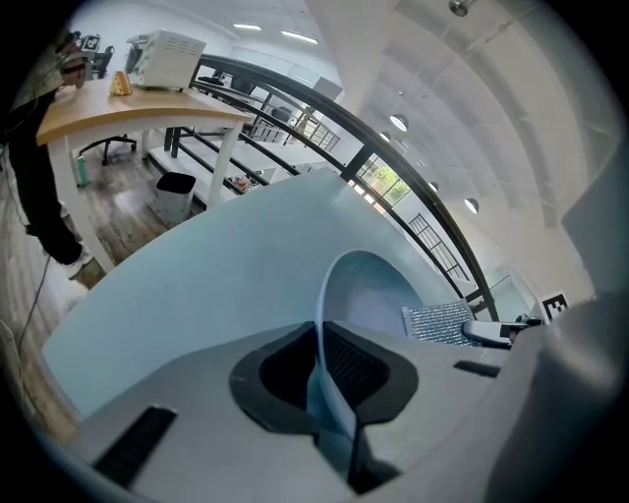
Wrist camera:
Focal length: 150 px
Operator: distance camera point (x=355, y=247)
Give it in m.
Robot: Approximately 0.28 m.
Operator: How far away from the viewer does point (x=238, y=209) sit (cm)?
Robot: Approximately 16 cm.
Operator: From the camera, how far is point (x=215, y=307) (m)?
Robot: Approximately 0.09 m.
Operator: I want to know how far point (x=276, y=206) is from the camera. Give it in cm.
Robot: Approximately 21 cm.
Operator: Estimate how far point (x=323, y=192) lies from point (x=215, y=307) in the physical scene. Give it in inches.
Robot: Approximately 14 in.
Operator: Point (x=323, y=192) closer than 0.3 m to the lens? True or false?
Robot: False.
